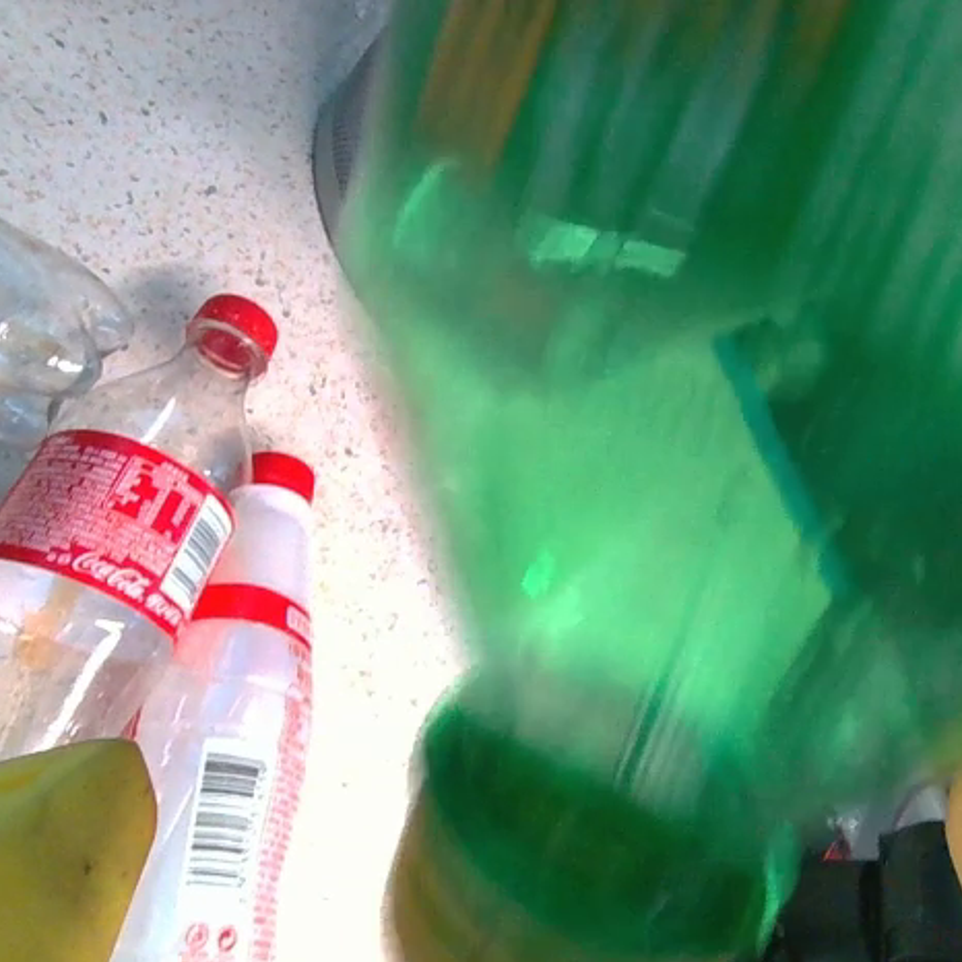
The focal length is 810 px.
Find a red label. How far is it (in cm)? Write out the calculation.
Location: (104, 510)
Opposite edges: (83, 583), (137, 442)
Size in the image = sqrt((137 - 83)^2 + (583 - 442)^2) = 151 px
Physical size ≈ 4.4 cm
Depth = focal length * physical size / size in the image = 810 * 4.4 / 151 = 23.6 cm
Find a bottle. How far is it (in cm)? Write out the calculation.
Location: (44, 640)
Opposite edges: (4, 502), (182, 621)
Size in the image = sqrt((182 - 4)^2 + (621 - 502)^2) = 214 px
Physical size ≈ 5.8 cm
Depth = focal length * physical size / size in the image = 810 * 5.8 / 214 = 22.0 cm
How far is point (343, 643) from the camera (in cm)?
33.4
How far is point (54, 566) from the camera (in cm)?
21.0
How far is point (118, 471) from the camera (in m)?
0.227
